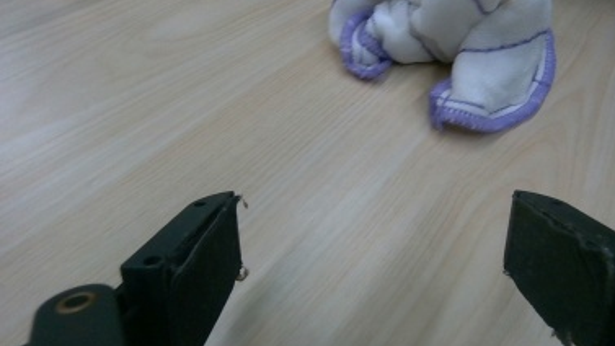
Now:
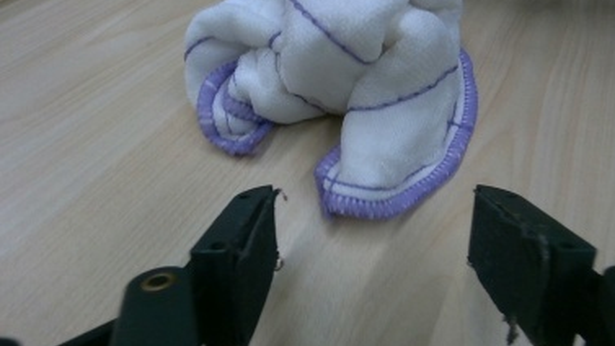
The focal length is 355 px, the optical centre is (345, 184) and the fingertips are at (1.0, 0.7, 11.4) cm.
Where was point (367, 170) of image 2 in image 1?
[475, 92]
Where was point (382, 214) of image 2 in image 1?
[481, 127]
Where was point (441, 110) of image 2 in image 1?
[530, 62]
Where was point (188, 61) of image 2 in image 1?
[336, 4]
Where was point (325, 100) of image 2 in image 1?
[441, 43]
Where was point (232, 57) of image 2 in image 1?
[367, 7]
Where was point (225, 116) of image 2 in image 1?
[360, 48]
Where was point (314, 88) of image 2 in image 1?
[437, 31]
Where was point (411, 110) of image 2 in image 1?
[509, 56]
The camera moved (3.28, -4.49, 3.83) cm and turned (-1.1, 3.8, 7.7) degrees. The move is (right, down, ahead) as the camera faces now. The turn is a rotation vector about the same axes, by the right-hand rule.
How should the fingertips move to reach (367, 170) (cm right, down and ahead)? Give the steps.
Same point in image 1: (475, 92)
Lens distortion: small
With the camera's turn undone = (475, 92) rotated by (1.1, -3.8, -7.7) degrees = (436, 72)
Parallax in y = 72 - 170 = -98 px
Pixels from centre = 72 - 184 = -112 px
Depth = (focal length * move down - pixels from centre * move ahead) / parallax = (355 * (-4.49) - (-112) * 3.83) / (-98) = (-1593.95 - (-428.96)) / (-98) = -1164.99 / (-98) = 11.9 cm
Right of the camera = (x - centre x) * depth / focal length = (367 - 345) * 11.9 / 355 = 0.7 cm
Down from the camera = (y - centre y) * depth / focal length = (170 - 184) * 11.9 / 355 = -0.5 cm
Offset = (right, down, depth) - fingertips = (0.7, -0.5, 11.9) - (1.0, 0.7, 11.4) = (-0.3, -1.2, 0.5) cm
Would closing now pinch that exact spot? maybe
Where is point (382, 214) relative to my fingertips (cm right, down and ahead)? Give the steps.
Same point in image 1: (481, 127)
Lens distortion: small
With the camera's turn undone = (481, 127) rotated by (1.1, -3.8, -7.7) degrees = (446, 105)
Parallax in y = 105 - 214 = -109 px
Pixels from centre = 105 - 184 = -79 px
Depth = (focal length * move down - pixels from centre * move ahead) / parallax = (355 * (-4.49) - (-79) * 3.83) / (-109) = (-1593.95 - (-302.57)) / (-109) = -1291.38 / (-109) = 11.8 cm
Right of the camera = (x - centre x) * depth / focal length = (382 - 345) * 11.8 / 355 = 1.2 cm
Down from the camera = (y - centre y) * depth / focal length = (214 - 184) * 11.8 / 355 = 1.0 cm
Offset = (right, down, depth) - fingertips = (1.2, 1.0, 11.8) - (1.0, 0.7, 11.4) = (0.2, 0.3, 0.4) cm
Would closing now pinch that exact spot? yes
